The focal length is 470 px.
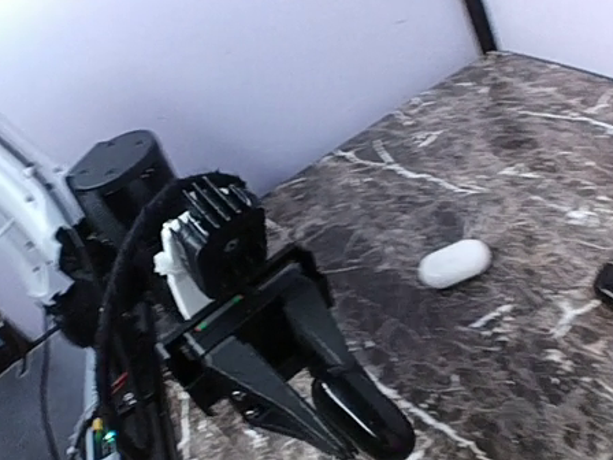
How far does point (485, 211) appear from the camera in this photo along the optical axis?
477mm

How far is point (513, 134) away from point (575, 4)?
23.7 cm

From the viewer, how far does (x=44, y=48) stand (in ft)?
1.841

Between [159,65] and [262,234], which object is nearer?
[262,234]

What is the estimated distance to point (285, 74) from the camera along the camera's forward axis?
0.705 meters

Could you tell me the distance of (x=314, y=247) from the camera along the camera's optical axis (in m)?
0.568

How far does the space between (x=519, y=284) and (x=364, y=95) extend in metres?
0.477

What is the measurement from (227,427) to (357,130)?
0.542m

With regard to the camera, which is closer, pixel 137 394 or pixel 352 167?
pixel 137 394

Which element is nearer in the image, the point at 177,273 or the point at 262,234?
the point at 262,234

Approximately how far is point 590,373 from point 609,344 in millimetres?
29

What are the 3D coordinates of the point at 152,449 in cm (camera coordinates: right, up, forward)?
(-16.2, -22.9, 43.7)

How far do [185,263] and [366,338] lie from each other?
0.274 meters

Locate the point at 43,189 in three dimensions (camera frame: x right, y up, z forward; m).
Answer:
(-0.202, 0.032, 0.322)

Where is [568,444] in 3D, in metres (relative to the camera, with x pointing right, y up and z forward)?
(0.182, -0.147, 0.267)

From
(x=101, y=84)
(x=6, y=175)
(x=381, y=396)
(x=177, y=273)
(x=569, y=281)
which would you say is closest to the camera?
(x=381, y=396)

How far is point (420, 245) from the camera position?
0.485 m

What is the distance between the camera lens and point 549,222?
42.2cm

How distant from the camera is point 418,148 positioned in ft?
2.051

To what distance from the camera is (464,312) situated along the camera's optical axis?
1.299ft

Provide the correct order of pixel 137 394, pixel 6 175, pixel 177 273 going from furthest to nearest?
1. pixel 137 394
2. pixel 6 175
3. pixel 177 273

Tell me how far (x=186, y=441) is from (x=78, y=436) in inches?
7.13

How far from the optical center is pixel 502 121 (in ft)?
1.912
